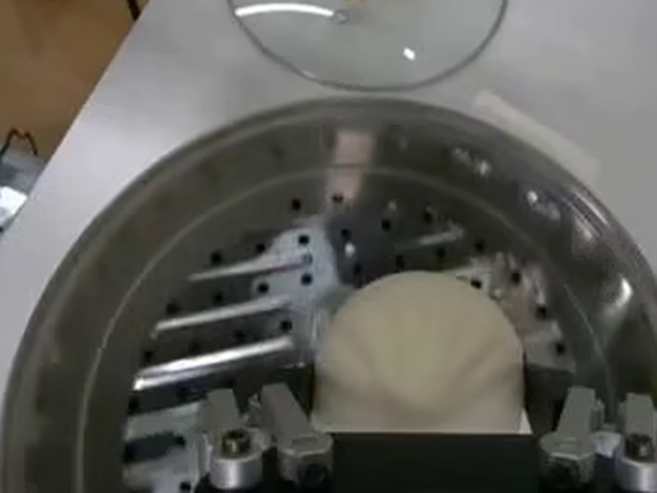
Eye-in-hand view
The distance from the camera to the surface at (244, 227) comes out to 35 cm.
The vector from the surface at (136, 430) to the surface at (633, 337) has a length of 25 cm.
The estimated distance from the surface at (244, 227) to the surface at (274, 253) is 2 cm.
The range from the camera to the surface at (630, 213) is 53 cm.
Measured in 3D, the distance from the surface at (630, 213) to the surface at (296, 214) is 34 cm.
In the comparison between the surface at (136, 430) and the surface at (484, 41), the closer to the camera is the surface at (136, 430).
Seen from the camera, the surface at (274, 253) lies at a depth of 35 cm.
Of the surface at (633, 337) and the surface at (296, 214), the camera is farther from the surface at (296, 214).
